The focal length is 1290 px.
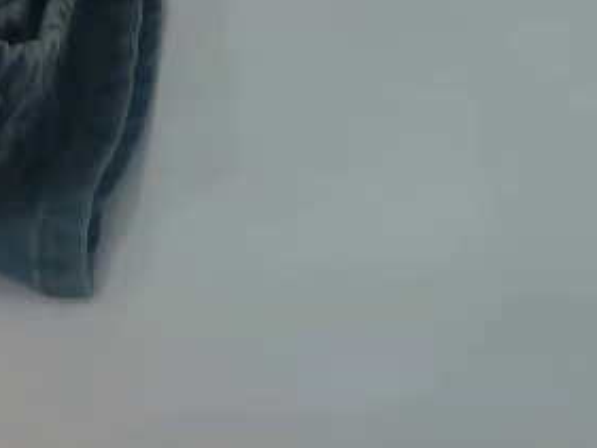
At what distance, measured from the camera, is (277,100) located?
0.53 m

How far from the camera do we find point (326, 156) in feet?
1.66

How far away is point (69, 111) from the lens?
1.632 feet

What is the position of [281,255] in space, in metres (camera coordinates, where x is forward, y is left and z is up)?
(0.486, 0.006, -0.012)

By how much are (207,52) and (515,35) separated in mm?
128

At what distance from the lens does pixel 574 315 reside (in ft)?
1.48

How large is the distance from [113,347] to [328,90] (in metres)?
0.14

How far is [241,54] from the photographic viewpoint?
54.1 centimetres

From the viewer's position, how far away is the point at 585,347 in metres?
0.44

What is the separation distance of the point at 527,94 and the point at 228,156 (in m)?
0.12

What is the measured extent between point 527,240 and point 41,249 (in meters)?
0.18

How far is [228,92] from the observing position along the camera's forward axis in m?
0.53

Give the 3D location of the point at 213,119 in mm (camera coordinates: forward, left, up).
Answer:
(525, 34, 42)

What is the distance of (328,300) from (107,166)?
0.10 m

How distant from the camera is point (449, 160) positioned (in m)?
0.50

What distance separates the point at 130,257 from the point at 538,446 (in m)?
0.17

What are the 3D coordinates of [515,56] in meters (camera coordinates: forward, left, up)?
(0.519, -0.088, 0.068)

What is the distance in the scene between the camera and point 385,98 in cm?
51.7
